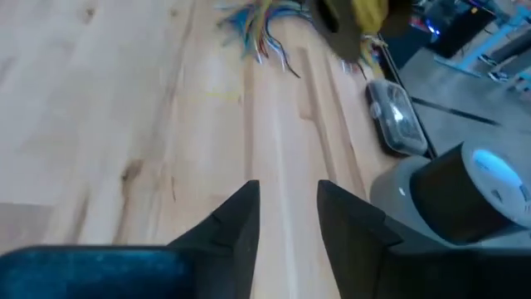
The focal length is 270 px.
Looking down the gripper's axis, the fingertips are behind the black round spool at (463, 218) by 137 millimeters.
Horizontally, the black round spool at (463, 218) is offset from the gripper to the right.
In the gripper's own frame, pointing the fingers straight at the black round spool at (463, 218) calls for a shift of 194 millimeters to the right and 110 millimeters down.
